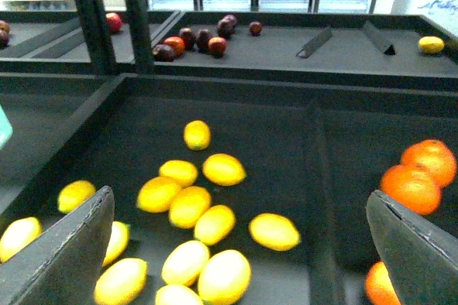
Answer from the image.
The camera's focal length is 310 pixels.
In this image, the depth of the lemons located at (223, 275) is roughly 42.7 centimeters.
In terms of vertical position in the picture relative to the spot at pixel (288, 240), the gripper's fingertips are further up.
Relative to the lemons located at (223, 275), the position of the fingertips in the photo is higher.
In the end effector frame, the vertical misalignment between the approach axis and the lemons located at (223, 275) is 31.9 centimeters down.
